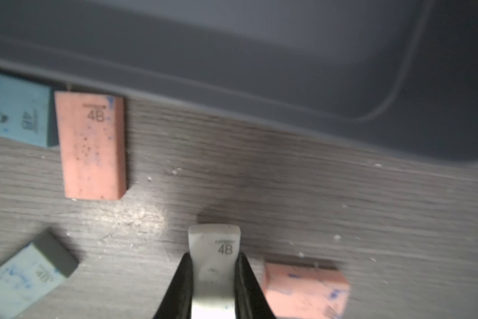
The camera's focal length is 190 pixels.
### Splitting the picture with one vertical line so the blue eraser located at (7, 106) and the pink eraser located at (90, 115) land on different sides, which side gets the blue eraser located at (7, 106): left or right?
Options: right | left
left

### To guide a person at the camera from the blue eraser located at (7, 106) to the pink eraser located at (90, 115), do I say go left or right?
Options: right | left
right

